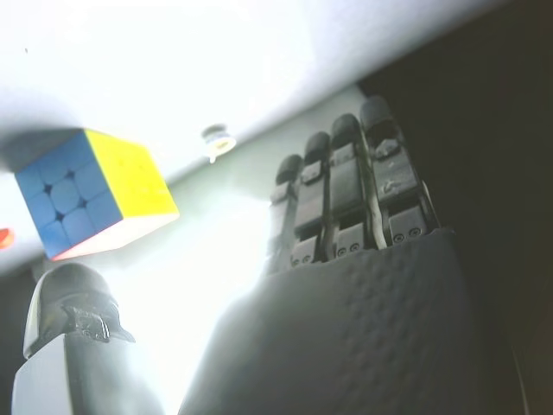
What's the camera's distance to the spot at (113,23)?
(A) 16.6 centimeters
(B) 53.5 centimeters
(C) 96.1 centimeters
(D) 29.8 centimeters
A
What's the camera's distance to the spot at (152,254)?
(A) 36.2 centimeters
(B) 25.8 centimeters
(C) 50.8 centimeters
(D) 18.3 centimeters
C
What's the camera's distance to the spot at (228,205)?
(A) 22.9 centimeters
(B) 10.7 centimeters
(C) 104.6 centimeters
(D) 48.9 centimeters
D
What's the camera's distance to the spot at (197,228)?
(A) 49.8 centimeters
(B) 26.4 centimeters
A
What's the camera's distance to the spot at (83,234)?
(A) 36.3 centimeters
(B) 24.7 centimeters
B
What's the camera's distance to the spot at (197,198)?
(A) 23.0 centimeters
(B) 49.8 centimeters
B
